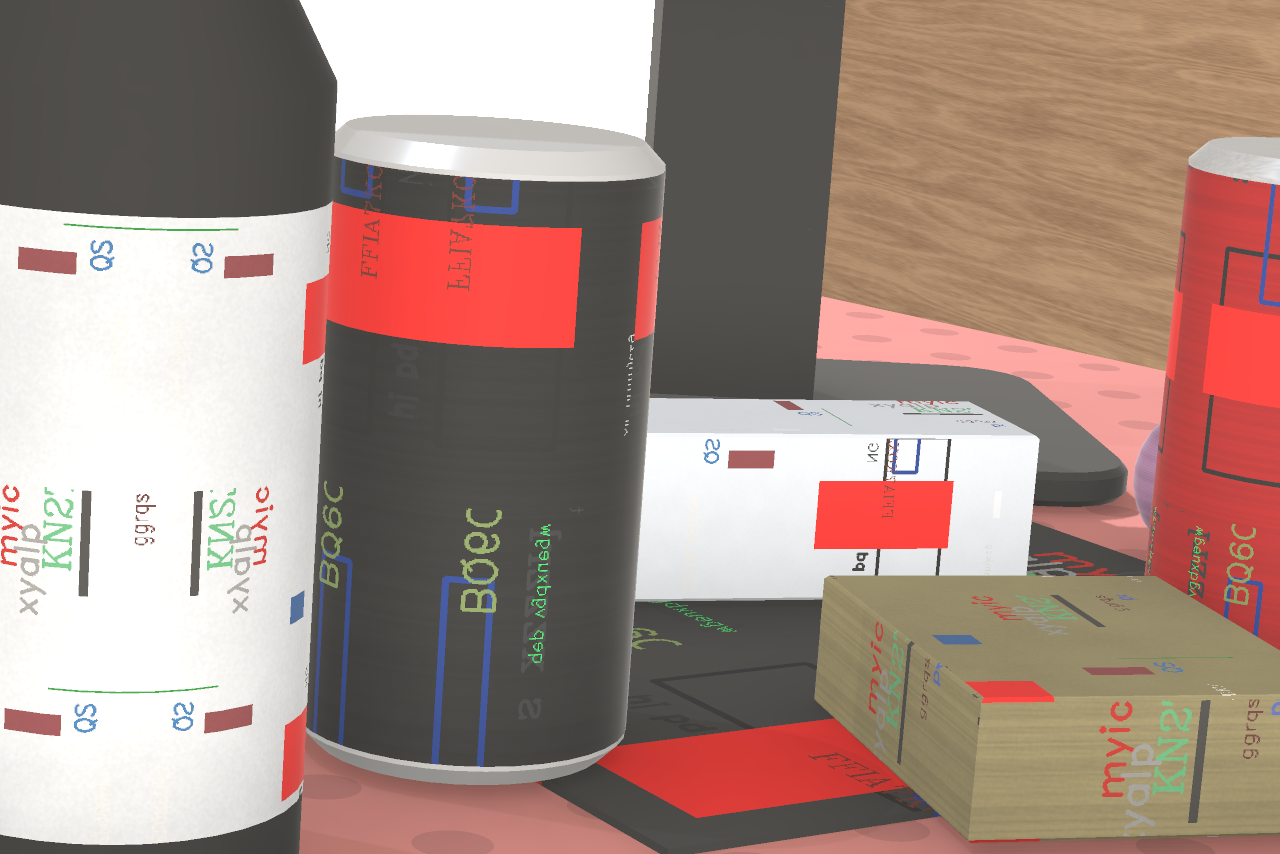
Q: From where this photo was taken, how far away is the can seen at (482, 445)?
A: 56.8 centimetres.
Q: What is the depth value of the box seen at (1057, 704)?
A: 57.0 centimetres.
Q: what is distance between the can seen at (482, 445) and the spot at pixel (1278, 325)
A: 18.4 centimetres.
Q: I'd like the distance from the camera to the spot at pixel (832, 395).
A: 95.8 centimetres.
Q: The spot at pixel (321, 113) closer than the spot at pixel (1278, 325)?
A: Yes.
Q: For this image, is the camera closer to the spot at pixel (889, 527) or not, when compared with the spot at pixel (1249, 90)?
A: Yes.
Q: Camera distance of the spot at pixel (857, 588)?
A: 64.1 centimetres.
